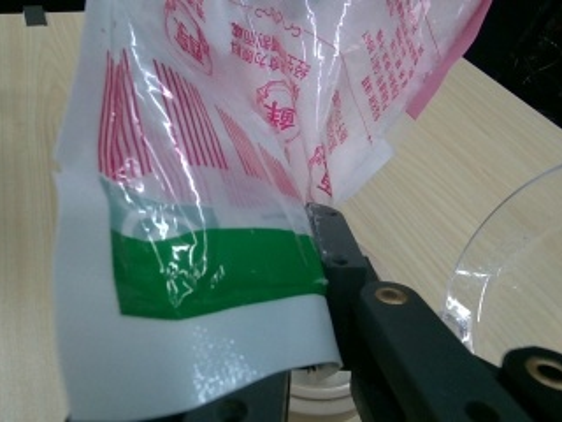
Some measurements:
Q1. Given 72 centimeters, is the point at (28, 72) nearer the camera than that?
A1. yes

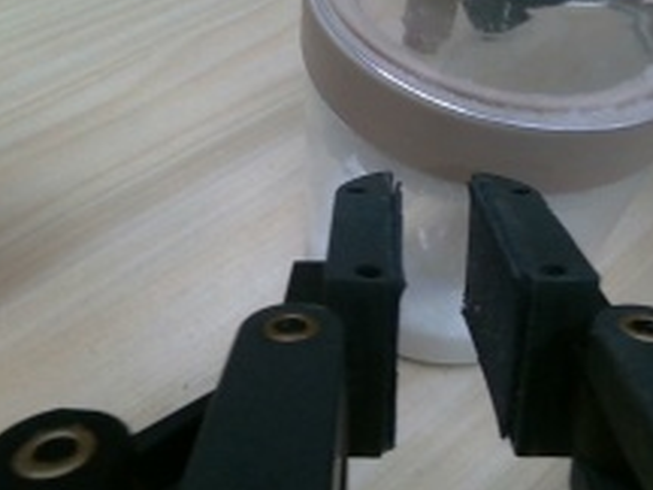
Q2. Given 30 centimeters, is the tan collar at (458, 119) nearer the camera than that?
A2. yes

